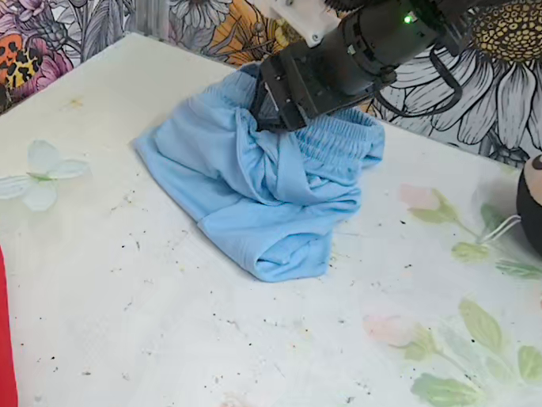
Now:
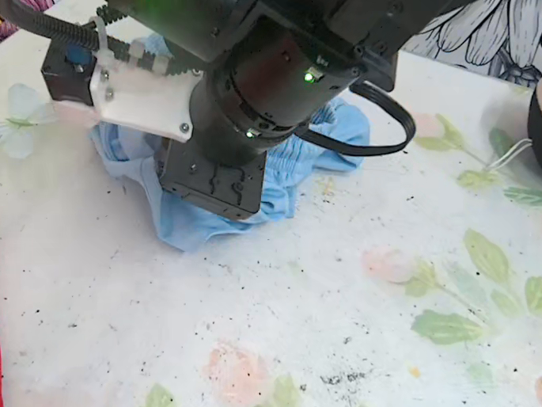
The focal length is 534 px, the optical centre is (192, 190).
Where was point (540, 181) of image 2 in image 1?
[530, 256]
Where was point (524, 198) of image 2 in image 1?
[515, 271]
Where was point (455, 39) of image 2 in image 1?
[447, 120]
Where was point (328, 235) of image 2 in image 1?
[331, 297]
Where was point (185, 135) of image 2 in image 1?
moved
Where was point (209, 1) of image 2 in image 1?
moved
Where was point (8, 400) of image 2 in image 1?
out of view
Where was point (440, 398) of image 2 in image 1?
out of view
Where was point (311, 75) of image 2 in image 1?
moved
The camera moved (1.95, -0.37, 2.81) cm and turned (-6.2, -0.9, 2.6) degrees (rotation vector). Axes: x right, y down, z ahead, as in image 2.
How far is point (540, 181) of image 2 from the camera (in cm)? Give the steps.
Match in image 1: (530, 256)
Lens distortion: small
With the camera's turn undone = (530, 256) rotated by (6.2, 0.9, -2.6) degrees = (541, 183)
Disparity in y = 183 - 181 = 2 px, too small to triangulate
Depth by eye ≈ 50.8 cm
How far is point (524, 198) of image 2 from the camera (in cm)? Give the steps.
Match in image 1: (515, 271)
Lens distortion: small, but non-square pixels can throw off triangulation
Depth by eye ≈ 49.4 cm
